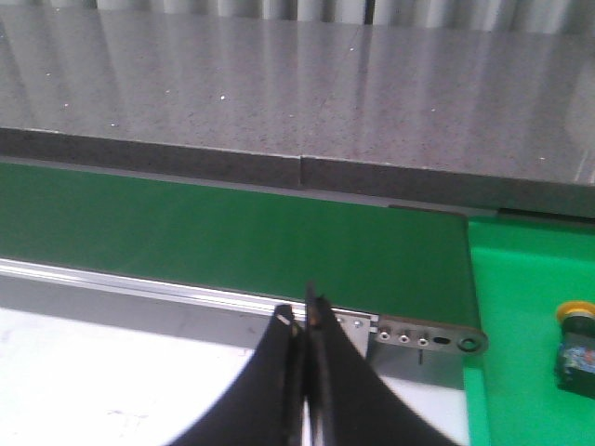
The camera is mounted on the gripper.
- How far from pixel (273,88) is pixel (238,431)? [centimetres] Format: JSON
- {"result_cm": 67.4}
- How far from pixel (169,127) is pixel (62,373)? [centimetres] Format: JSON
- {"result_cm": 30.9}
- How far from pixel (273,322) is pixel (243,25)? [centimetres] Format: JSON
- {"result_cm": 102.4}
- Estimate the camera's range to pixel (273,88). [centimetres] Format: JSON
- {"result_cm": 70.1}
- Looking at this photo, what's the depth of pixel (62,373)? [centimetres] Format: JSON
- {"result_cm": 39.3}
